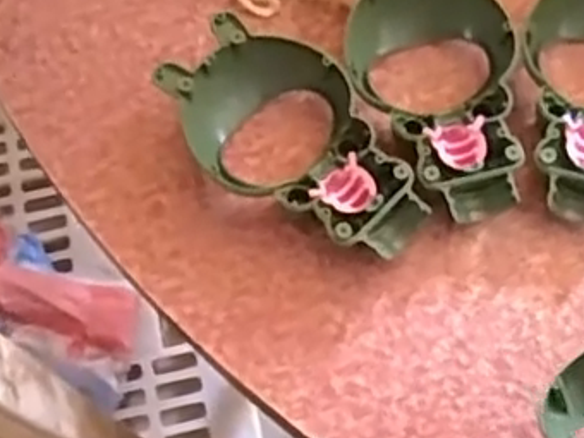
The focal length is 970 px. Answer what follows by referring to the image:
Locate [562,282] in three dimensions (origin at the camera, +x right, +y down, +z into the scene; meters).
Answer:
(0.093, 0.022, 0.331)

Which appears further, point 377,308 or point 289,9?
point 289,9

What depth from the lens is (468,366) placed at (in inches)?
12.63

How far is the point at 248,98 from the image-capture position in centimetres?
35.0

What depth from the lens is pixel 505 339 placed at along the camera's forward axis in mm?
324

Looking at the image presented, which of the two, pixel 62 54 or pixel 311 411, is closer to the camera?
pixel 311 411

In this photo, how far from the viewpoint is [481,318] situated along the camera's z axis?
1.073 ft

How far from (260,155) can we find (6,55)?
10.9cm

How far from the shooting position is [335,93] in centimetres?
34.8

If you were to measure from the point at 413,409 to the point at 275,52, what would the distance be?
135mm

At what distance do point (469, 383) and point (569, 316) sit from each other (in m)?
0.04

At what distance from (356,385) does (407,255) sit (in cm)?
5.0

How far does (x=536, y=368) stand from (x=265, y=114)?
0.441 feet

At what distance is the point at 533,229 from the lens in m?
0.34

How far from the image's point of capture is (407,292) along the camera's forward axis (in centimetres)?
33.2

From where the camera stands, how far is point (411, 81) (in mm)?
365

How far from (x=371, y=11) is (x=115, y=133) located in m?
0.10

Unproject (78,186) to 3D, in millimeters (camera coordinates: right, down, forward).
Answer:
(-78, -12, 354)

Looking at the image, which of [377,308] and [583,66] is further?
[583,66]

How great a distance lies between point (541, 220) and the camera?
0.34 m

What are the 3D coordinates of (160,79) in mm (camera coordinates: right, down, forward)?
(-46, -49, 341)
